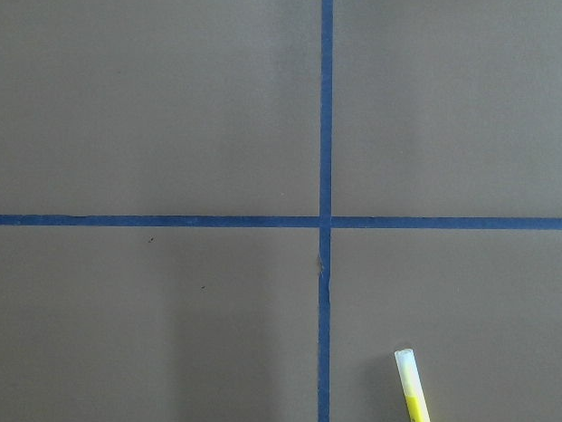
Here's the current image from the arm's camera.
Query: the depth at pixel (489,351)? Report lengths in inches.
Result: 14.2 in
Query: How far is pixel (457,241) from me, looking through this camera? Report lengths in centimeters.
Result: 36.7 cm
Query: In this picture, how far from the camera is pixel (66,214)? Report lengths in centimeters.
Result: 39.1 cm
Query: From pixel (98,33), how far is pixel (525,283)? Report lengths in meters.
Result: 0.450 m
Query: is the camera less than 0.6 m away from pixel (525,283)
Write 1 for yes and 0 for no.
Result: 1
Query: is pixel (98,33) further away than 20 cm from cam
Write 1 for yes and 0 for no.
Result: 1
